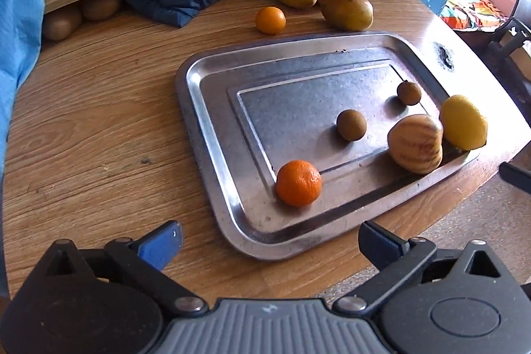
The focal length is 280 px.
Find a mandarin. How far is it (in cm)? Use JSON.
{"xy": [298, 183], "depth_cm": 19.0}
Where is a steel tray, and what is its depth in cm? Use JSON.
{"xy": [212, 106], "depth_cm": 24.3}
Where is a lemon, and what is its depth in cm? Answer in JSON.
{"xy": [463, 122], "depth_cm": 22.9}
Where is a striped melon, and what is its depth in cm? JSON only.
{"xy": [416, 143], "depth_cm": 20.5}
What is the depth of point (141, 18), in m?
0.300
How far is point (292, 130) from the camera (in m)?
0.243
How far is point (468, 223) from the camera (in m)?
1.017
